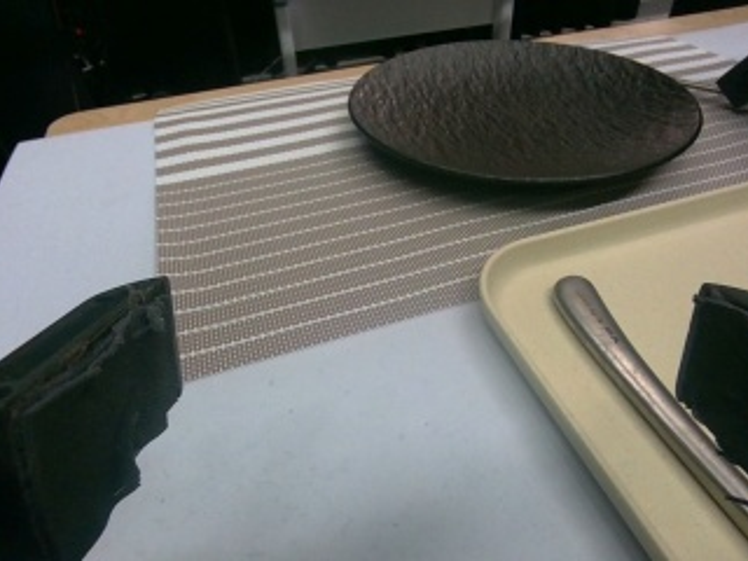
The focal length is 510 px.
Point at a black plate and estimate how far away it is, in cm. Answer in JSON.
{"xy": [510, 111], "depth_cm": 33.3}
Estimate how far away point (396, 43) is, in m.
1.778
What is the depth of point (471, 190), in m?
0.277
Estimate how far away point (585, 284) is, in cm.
20.6
